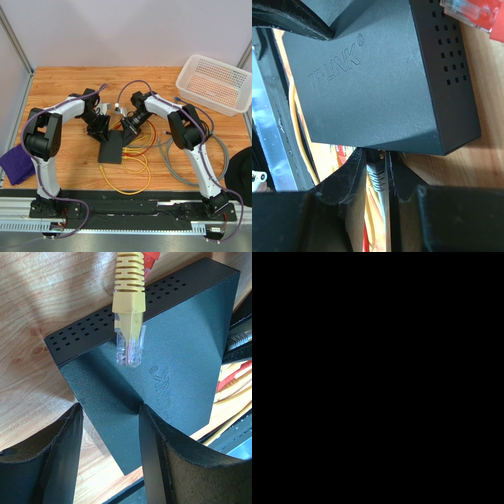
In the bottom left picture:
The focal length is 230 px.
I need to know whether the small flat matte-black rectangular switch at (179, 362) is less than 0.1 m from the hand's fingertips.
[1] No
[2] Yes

[2]

